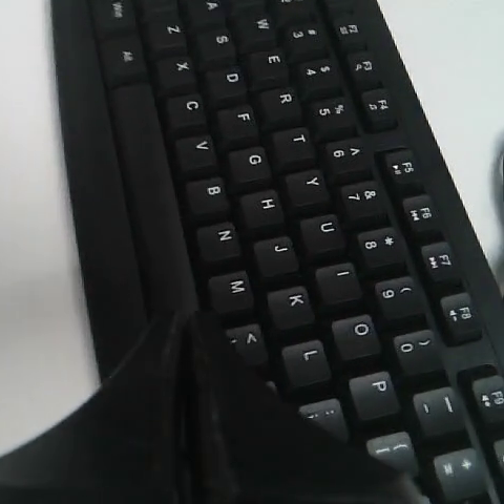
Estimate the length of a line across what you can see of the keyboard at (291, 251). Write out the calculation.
Physical size ≈ 14.9 cm
Edges: (79, 251), (481, 251)
Size in the image = 481 - 79 = 402 px
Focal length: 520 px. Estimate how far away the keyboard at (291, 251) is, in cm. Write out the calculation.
Distance from the camera = focal length · physical size / size in the image = 520 · 14.9 / 402 = 19.3 cm
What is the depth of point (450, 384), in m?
0.177
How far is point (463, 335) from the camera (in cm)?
17.9
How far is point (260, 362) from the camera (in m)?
0.175
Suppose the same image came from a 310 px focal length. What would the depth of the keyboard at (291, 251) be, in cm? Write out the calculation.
Distance from the camera = focal length · physical size / size in the image = 310 · 14.9 / 402 = 11.5 cm
